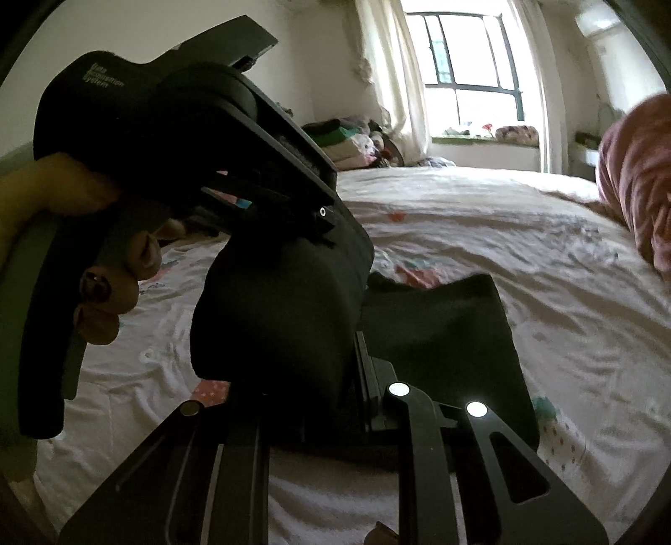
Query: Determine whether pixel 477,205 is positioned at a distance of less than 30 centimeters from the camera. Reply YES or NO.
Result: NO
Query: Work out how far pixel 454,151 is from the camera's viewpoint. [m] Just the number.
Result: 2.233
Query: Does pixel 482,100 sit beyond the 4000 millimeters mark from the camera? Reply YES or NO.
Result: NO
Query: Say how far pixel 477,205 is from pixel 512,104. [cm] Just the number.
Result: 313.5
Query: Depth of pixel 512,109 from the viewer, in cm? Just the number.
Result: 217.3
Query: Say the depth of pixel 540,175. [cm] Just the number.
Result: 109.4
